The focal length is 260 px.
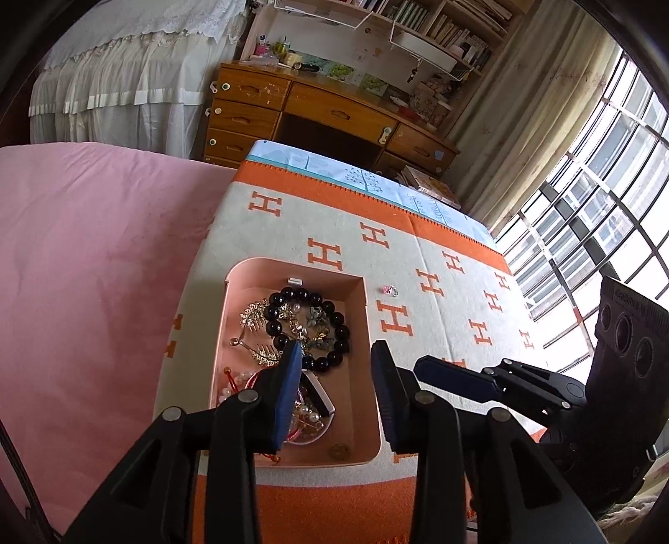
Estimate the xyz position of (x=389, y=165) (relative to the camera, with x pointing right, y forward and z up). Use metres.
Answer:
(0.272, 1.117, 0.563)

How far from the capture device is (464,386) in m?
0.133

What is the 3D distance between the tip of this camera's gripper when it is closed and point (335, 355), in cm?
11.3

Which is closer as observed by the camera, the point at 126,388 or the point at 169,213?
the point at 126,388

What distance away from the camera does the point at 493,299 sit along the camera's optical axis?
1.427 ft

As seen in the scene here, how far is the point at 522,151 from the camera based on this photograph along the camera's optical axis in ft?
2.137

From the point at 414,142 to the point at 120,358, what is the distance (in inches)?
49.63

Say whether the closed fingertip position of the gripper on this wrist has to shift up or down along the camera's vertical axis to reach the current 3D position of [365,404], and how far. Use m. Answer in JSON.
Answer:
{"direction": "down", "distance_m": 0.069}

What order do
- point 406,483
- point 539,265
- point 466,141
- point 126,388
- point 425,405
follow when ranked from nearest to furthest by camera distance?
point 425,405 < point 406,483 < point 126,388 < point 539,265 < point 466,141

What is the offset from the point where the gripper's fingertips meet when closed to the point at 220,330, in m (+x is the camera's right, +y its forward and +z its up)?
(-0.084, 0.046, 0.000)

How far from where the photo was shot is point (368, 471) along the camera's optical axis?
0.622ft

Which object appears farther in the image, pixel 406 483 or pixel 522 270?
pixel 522 270

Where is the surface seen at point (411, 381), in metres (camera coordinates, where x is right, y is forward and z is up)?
(0.029, 0.088, -0.036)

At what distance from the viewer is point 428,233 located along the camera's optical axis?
0.475m

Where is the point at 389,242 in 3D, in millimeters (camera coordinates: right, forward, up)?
(92, 404, 66)

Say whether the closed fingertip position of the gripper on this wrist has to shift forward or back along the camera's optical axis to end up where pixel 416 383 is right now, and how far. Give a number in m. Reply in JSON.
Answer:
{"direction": "back", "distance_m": 0.043}

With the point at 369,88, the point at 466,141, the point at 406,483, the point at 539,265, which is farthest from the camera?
the point at 369,88

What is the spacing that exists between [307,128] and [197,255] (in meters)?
1.042

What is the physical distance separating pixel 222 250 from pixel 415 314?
25.6cm

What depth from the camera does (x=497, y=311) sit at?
0.419 metres

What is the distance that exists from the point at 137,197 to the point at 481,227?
0.885 metres

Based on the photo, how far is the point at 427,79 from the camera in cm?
111.4

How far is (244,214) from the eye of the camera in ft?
1.055

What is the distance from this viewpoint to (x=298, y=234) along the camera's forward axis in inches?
13.23

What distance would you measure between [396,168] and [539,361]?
1.032 m

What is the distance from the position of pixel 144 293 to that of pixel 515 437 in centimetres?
44.7
